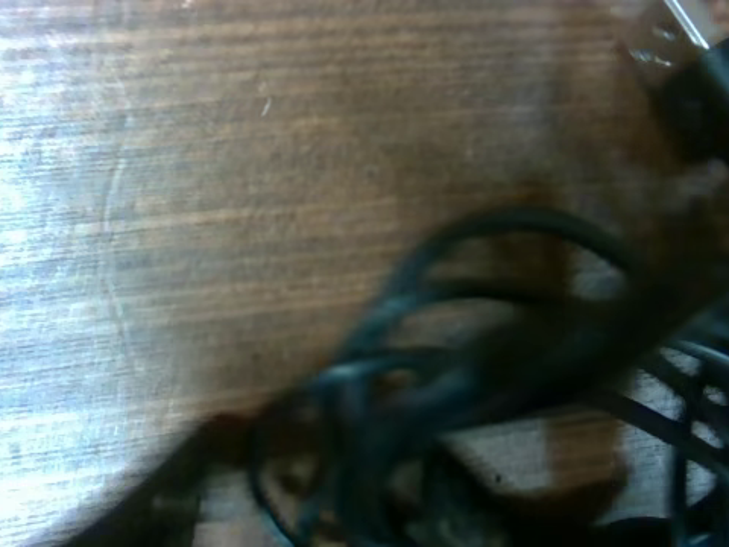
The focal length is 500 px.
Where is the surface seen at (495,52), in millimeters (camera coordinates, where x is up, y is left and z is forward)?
(40, -23, 90)

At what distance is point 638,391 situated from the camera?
10.9 cm

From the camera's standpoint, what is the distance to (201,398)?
9.3cm

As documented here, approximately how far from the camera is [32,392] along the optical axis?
3.38 inches

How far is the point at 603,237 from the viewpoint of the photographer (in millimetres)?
103

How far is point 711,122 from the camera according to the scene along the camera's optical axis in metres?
0.10

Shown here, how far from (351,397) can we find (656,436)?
66 millimetres

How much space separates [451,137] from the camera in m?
0.09

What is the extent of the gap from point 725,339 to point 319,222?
0.08m

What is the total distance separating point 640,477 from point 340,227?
0.295 ft

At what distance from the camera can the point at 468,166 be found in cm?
9.4

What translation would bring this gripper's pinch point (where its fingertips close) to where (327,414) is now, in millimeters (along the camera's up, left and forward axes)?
(6, -2, 5)

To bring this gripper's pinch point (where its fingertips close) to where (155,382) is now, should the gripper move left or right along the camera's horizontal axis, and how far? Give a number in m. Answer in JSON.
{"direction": "left", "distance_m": 0.030}

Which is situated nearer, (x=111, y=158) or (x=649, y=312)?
(x=111, y=158)

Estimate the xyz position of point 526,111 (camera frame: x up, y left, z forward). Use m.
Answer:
(0.030, -0.030, 0.094)

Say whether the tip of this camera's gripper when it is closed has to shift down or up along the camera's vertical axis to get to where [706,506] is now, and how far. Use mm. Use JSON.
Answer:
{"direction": "down", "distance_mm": 18}

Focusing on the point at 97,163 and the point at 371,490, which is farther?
the point at 371,490

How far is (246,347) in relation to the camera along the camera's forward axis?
0.09 metres

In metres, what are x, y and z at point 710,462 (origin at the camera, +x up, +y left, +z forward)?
(-0.040, -0.072, 0.109)

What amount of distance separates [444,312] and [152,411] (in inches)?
2.37

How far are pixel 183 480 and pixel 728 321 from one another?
10.6 centimetres

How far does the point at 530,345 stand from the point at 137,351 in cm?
7.7

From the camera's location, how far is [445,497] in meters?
0.08

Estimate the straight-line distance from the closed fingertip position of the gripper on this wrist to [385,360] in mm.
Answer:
22

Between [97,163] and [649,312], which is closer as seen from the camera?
[97,163]
